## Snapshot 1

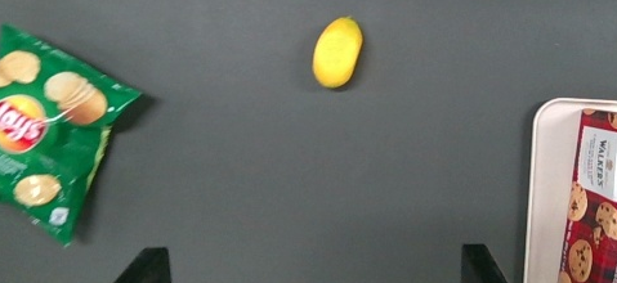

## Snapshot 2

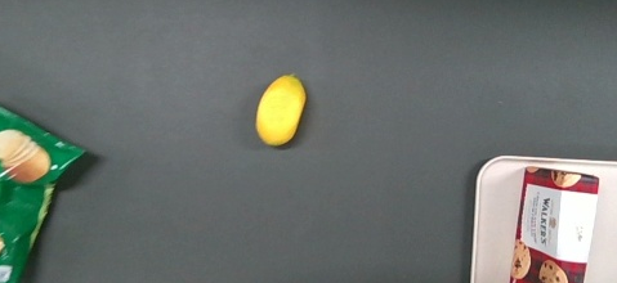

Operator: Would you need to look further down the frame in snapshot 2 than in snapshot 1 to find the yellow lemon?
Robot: yes
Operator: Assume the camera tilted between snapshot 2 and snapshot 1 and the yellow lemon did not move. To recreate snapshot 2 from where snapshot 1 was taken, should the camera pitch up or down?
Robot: up
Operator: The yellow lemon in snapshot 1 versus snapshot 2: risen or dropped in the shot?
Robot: risen
